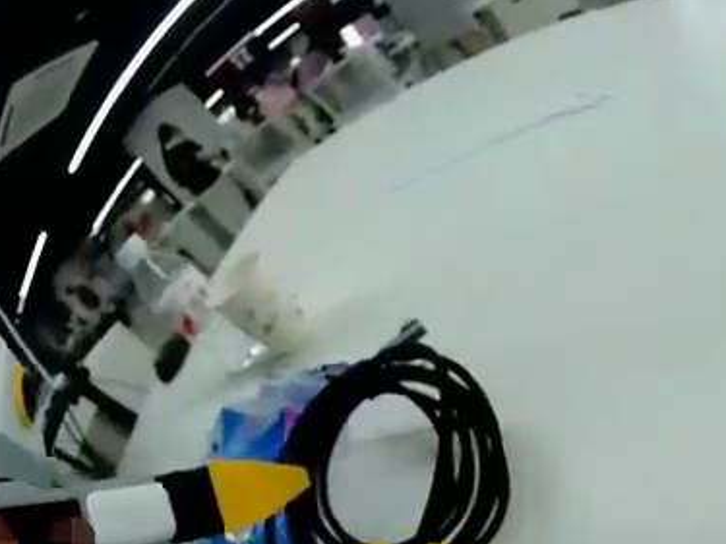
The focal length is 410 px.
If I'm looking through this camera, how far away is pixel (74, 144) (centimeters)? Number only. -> 367.7
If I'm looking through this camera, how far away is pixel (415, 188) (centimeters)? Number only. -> 45.5
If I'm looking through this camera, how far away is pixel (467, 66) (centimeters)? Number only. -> 81.4
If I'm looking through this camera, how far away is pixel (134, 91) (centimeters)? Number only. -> 392.6
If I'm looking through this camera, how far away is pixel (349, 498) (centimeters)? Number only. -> 20.4
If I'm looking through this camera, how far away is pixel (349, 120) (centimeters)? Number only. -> 248.7
